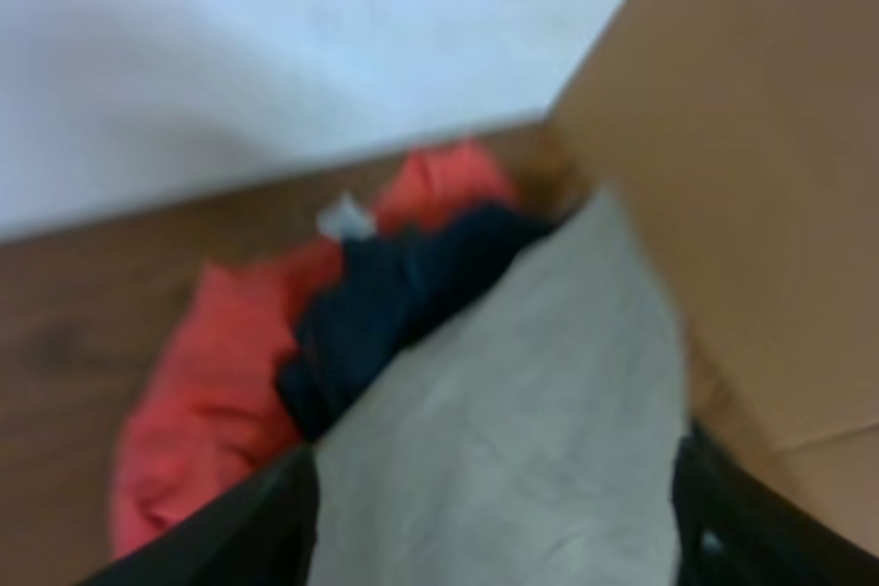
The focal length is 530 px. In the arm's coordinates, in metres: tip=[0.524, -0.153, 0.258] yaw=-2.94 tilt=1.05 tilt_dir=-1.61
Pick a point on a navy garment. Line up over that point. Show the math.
Navy garment: at (419, 275)
Spot straight below the gripper: (311, 579)
Error right in the image ≈ 0.028 m
Error up in the image ≈ 0.172 m
Image right, in the arm's axes = (cos(yaw), sin(yaw)) = (cos(-2.94), sin(-2.94)) = (-0.980, -0.200)
Image up, in the arm's axes = (-sin(yaw), cos(yaw)) = (0.200, -0.980)
Move = error right × image right + error up × image up = 0.028 × (-0.980, -0.200) + 0.172 × (0.200, -0.980) = (0.007, -0.174) m
Target = tip + move = (0.524, -0.153) + (0.007, -0.174) = (0.531, -0.327) m
Length of the move = √(0.007² + (-0.174)²) = 0.174 m
Already lined up (within 0.02 m)? 0.174 ≥ 0.02, so no
